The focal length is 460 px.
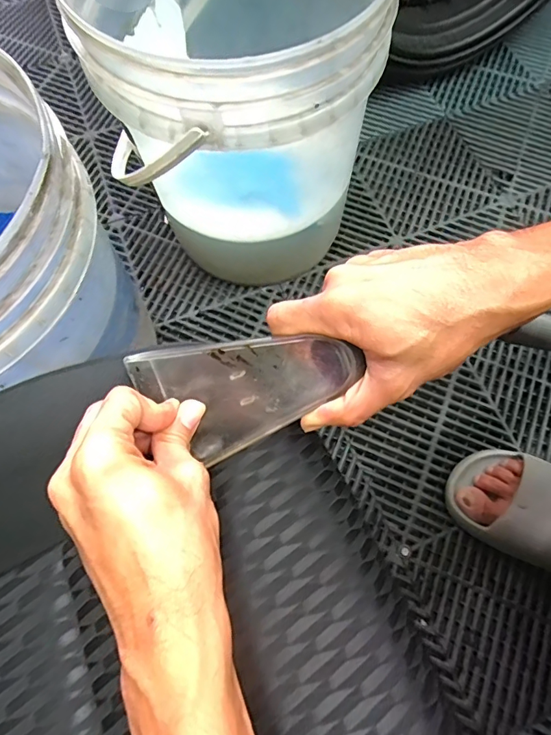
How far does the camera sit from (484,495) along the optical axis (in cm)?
55.3

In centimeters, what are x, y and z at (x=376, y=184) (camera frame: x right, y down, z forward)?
(16.9, -30.9, 74.2)

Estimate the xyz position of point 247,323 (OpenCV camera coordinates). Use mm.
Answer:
(-40, -66, 670)

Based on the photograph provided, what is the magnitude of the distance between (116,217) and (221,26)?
324 millimetres

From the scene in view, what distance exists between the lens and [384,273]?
10.20 inches

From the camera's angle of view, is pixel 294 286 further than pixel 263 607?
Yes

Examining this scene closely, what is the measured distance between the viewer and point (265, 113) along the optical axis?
0.373 m

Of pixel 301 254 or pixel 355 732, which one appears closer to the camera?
pixel 355 732

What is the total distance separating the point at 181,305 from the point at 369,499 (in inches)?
14.91

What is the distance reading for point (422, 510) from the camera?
1.912 ft

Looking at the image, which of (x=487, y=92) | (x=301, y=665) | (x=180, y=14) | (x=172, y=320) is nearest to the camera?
(x=301, y=665)

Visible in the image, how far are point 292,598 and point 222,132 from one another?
14.00 inches

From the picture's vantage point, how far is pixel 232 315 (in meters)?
0.673

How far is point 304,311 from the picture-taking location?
0.264 meters

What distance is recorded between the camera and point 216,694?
20.0cm

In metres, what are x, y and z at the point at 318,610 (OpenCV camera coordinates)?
(0.026, 0.145, 0.287)

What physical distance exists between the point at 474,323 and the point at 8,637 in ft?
1.091

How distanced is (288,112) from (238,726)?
40.7 cm

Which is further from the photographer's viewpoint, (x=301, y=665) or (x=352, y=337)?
(x=301, y=665)

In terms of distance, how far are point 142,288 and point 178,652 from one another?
1.871 ft

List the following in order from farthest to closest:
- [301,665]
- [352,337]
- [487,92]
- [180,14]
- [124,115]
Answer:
[487,92] > [180,14] > [124,115] > [301,665] > [352,337]

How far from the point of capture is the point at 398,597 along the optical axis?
0.305 metres

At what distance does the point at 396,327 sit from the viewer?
0.803 feet
